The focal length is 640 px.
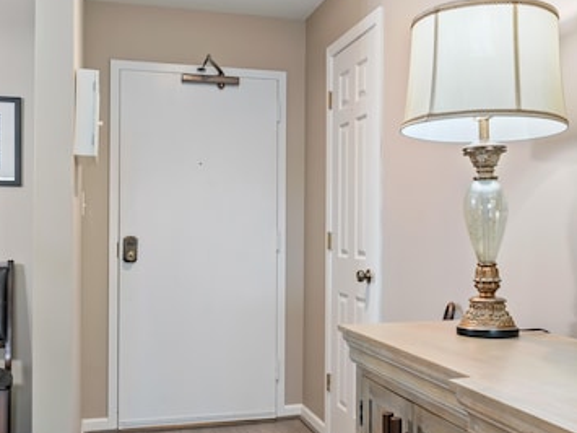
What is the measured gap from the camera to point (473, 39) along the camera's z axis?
1372mm

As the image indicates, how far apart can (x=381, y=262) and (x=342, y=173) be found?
0.67m

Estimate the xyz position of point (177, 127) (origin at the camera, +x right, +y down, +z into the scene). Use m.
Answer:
(-0.64, -0.51, 3.78)

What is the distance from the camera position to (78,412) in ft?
10.1

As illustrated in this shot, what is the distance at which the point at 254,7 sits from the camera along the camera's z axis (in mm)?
3769

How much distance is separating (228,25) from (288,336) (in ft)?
6.24

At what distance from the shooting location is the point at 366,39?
119 inches

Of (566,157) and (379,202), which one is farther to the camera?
(379,202)

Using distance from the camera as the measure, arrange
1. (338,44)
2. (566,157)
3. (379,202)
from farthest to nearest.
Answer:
(338,44) → (379,202) → (566,157)

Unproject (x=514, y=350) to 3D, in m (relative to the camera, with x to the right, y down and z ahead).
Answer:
(0.46, 0.27, 1.28)

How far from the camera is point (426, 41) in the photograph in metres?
1.45

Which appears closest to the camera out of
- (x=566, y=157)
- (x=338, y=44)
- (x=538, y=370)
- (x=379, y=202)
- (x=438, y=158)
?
(x=538, y=370)

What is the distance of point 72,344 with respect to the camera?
7.70 feet

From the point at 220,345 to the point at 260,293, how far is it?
0.39 meters

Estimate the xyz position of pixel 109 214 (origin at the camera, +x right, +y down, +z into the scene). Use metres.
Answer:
(-1.00, -0.01, 3.65)

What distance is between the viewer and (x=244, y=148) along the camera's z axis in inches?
153

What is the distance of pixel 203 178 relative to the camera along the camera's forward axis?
3.81 metres

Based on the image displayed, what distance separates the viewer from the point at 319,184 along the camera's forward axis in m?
3.66

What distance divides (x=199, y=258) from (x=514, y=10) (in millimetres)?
2708

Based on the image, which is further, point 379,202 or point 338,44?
point 338,44

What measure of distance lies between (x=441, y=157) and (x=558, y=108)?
92 cm

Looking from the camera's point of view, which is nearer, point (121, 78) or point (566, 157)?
point (566, 157)

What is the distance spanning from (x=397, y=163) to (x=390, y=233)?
0.98 feet
